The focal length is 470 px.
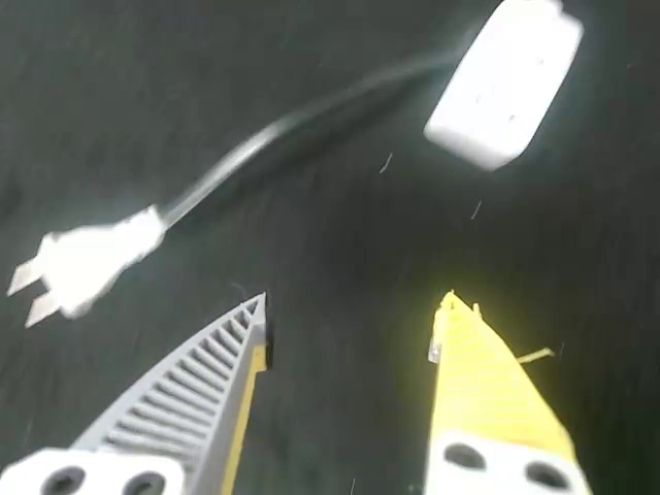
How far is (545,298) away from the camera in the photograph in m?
0.166

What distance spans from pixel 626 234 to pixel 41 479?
0.183m

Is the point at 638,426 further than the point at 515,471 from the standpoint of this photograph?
Yes

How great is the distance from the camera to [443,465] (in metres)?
0.073

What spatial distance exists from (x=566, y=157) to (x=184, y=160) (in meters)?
0.137

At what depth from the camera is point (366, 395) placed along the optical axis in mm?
166

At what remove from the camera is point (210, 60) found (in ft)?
0.561

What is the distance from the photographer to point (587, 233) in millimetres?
167

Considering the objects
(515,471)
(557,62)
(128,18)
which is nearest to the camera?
(515,471)

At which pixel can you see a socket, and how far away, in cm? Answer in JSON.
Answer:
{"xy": [505, 84], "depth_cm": 15.0}

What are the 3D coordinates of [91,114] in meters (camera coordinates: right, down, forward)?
(-0.082, -0.046, 0.171)

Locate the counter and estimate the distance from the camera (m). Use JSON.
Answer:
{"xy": [340, 206], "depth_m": 0.168}

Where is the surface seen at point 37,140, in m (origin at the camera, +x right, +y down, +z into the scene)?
(-0.102, -0.036, 0.171)

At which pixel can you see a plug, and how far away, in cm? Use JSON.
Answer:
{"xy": [88, 263], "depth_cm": 16.9}

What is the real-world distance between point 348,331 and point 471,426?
0.084 m

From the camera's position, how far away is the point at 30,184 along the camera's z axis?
0.559 feet

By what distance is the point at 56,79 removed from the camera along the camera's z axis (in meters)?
0.172

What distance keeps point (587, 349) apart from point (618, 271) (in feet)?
0.097

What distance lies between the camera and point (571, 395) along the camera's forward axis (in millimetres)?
165

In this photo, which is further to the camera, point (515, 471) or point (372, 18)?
point (372, 18)
